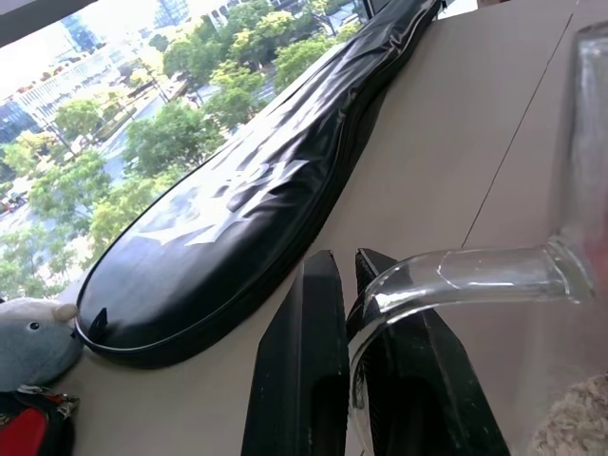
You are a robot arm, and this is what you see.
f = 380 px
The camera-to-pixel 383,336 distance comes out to 7 cm.
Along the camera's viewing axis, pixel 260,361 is 6 cm out.
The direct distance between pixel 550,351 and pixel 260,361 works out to 11 cm.
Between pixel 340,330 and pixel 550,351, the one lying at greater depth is pixel 550,351.
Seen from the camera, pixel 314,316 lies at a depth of 7 cm.
